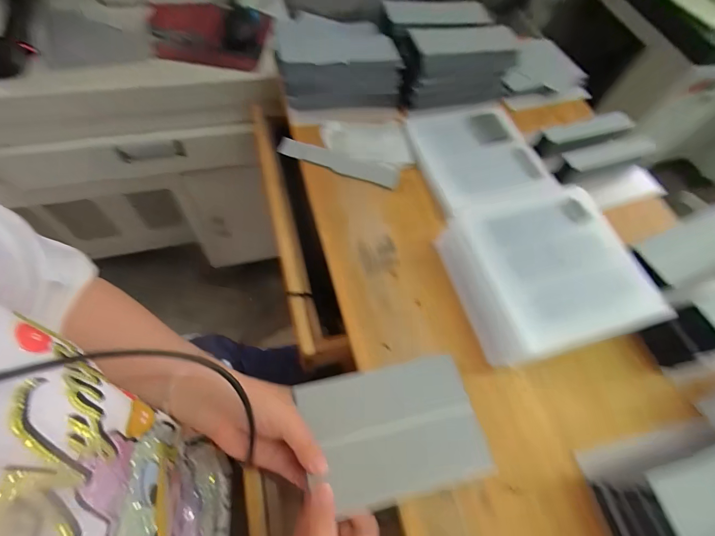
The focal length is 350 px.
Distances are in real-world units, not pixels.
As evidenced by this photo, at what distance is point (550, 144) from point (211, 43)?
0.60 m

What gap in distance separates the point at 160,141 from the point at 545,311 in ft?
2.19

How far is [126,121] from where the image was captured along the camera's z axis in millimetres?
599

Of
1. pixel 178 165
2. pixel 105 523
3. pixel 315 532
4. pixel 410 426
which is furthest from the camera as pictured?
pixel 178 165

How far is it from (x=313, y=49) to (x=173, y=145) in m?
0.31

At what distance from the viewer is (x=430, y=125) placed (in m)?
0.47

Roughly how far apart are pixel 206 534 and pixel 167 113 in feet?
2.03

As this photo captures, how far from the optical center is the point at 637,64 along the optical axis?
42.98 inches

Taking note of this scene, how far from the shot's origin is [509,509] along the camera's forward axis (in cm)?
30.6

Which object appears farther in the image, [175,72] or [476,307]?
[175,72]

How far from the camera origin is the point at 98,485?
0.680 ft

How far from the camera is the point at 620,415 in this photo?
0.36 m

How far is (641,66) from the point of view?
42.44 inches

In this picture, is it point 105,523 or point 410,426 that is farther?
point 410,426

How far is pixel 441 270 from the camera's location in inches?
15.83

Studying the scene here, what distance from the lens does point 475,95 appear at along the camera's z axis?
0.56m

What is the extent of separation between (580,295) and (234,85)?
2.024ft

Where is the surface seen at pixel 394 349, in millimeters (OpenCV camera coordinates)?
(38, 83, 364)

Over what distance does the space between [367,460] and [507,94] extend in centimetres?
57.8

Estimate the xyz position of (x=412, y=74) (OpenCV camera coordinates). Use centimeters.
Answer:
(7.3, -26.0, 47.4)

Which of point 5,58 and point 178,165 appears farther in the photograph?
point 178,165

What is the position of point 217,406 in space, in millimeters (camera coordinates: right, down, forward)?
(-118, 117, 298)

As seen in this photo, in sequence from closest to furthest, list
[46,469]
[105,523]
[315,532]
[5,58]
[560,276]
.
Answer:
[46,469] → [105,523] → [315,532] → [560,276] → [5,58]
